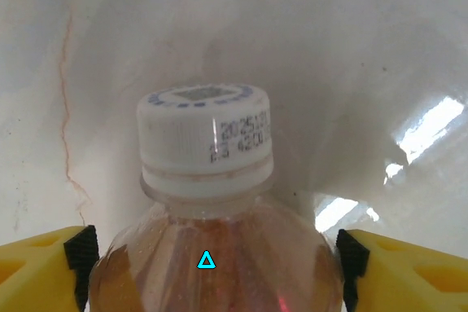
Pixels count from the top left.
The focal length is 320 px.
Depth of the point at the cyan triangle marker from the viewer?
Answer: Roughly 7.1cm.
